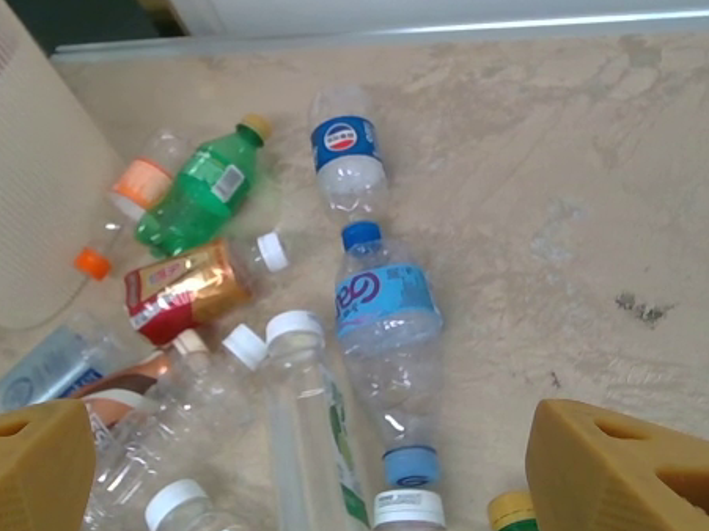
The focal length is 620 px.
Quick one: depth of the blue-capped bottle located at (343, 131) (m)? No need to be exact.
about 0.51 meters
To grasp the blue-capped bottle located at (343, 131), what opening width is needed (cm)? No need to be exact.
about 5 centimeters
